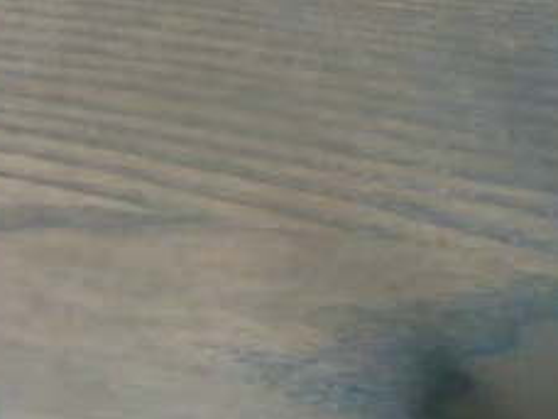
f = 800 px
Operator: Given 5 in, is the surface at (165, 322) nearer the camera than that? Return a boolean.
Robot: false
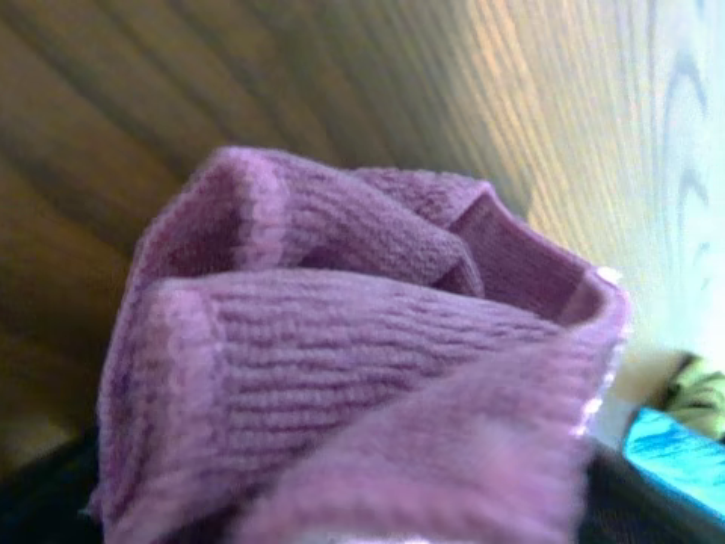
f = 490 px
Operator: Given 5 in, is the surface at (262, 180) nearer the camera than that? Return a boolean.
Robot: true
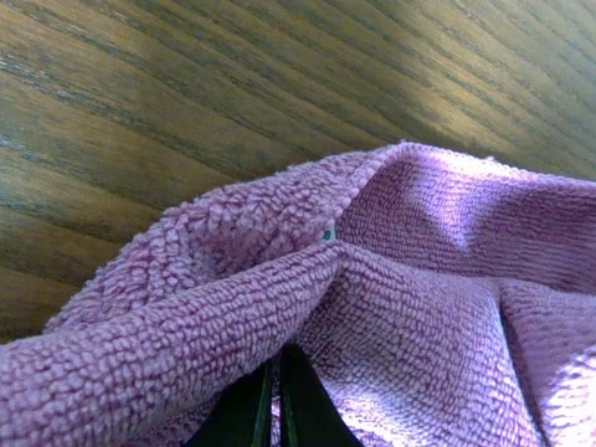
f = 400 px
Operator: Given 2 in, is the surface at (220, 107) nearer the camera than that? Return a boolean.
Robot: false
